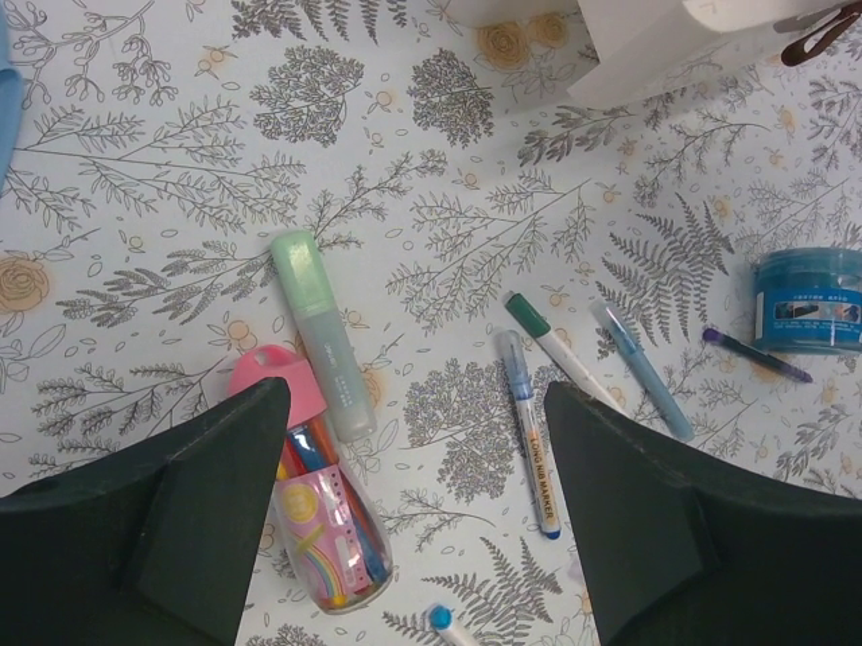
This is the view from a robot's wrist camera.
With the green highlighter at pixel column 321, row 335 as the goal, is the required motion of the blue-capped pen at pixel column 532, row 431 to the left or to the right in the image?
Left

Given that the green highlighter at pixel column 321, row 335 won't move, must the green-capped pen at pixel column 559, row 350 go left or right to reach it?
Left

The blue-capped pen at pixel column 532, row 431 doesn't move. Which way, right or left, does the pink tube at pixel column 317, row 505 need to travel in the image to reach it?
Right

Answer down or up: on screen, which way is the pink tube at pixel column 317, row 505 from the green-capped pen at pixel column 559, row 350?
Down

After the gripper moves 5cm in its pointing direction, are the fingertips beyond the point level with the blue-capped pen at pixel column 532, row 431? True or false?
False

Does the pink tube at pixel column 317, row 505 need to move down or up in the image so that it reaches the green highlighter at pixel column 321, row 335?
Up

